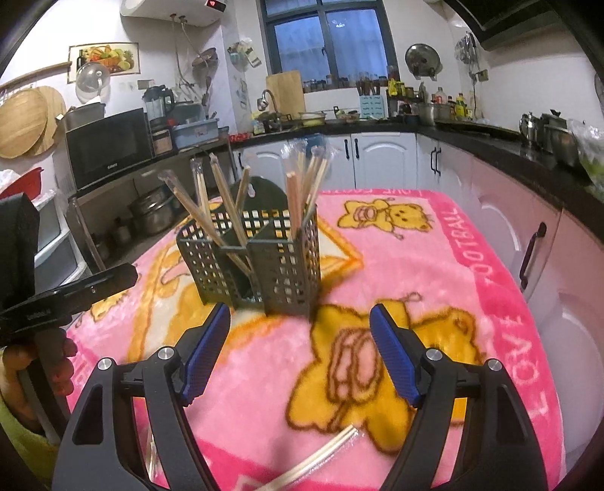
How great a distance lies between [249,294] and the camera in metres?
0.315

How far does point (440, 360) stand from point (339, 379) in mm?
160

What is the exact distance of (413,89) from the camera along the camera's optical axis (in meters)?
1.348

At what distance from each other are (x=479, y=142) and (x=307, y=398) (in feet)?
2.005

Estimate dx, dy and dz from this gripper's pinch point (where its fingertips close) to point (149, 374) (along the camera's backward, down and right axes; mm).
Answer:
(71, 7, -53)

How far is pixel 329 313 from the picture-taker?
27.8cm

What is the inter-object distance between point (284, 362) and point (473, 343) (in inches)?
8.49

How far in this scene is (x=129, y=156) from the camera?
741 mm

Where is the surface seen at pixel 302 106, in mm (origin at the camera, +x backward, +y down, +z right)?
(-1701, -1196, 27)

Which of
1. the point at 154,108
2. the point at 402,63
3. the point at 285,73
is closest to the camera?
the point at 154,108

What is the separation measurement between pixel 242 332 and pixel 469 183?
0.696 m

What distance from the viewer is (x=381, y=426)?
147 mm

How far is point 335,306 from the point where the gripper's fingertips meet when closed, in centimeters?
16.5

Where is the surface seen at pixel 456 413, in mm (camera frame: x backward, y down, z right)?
(-133, 151, 142)

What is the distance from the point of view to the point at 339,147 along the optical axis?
1.341 meters

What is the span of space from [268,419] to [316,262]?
0.632 ft

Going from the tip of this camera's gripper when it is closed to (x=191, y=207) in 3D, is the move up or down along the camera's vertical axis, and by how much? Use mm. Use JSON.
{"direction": "up", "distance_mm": 78}

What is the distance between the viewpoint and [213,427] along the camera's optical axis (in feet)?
0.531

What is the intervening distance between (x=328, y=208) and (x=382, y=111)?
4.917ft

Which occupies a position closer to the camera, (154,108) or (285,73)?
(154,108)

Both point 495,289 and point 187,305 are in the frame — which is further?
point 187,305

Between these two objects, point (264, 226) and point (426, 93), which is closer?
point (264, 226)

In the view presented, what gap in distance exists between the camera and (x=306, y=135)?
4.430 feet

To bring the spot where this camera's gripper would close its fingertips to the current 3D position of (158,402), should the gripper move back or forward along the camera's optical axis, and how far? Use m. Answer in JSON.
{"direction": "back", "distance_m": 0.081}

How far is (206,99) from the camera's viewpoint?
1.553m

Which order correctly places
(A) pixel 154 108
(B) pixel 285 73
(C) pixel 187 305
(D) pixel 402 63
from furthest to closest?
(B) pixel 285 73 → (D) pixel 402 63 → (A) pixel 154 108 → (C) pixel 187 305

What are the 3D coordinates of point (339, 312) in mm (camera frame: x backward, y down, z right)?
(-275, 79, 49)
